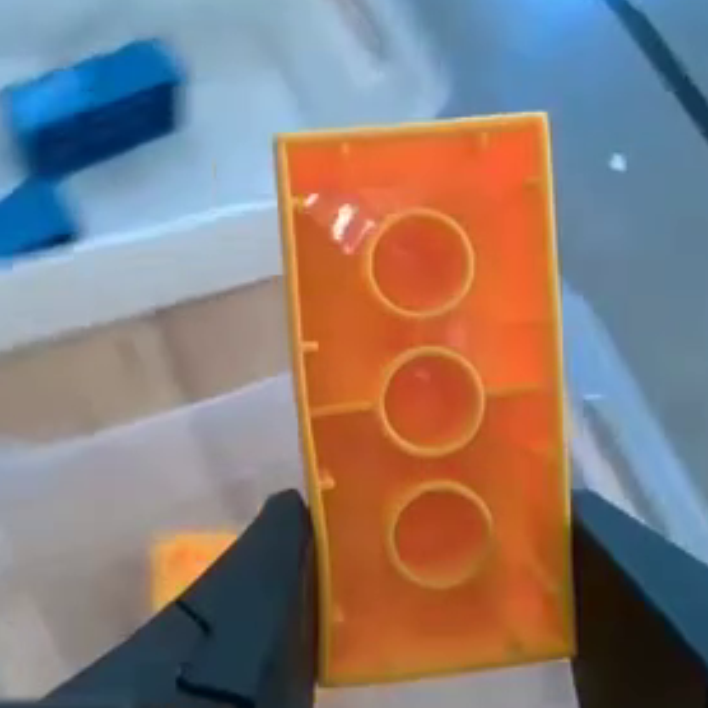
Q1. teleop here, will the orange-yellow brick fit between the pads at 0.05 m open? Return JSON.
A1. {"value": true}

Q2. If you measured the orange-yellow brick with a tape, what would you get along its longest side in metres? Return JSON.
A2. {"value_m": 0.062}

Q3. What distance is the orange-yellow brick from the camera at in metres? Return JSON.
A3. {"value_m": 0.092}

